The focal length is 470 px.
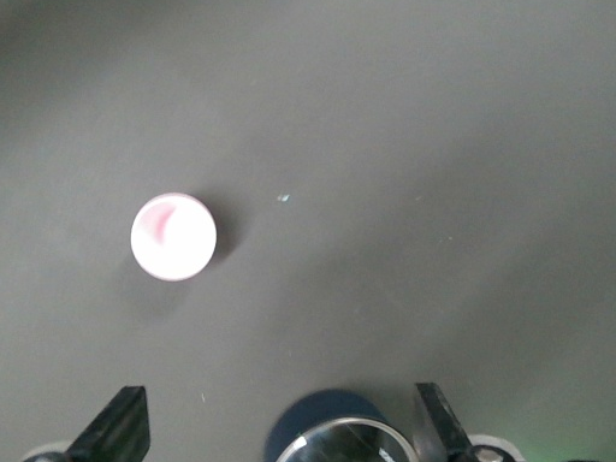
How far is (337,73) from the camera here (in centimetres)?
53.2

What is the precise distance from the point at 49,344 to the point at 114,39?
0.33 metres

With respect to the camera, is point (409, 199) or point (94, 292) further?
point (409, 199)

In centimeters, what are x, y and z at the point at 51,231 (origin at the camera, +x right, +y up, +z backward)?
(-26.9, -0.1, -48.7)

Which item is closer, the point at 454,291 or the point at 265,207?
the point at 265,207

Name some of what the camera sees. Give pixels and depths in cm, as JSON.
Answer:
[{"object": "cup", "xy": [175, 237], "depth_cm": 50.5}]

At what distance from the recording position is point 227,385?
53.6cm

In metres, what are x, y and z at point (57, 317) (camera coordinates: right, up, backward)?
(-0.268, -0.092, -0.495)

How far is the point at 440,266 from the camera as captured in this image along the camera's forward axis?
576 millimetres

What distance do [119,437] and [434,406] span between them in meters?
0.09

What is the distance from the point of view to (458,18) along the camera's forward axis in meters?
0.55

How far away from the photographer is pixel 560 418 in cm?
62.7

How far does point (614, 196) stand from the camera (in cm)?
61.6

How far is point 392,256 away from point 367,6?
11.43 inches

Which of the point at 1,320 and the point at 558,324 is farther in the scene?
the point at 558,324

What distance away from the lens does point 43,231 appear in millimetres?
486

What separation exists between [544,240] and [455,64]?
0.828ft

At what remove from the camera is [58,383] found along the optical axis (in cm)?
50.0
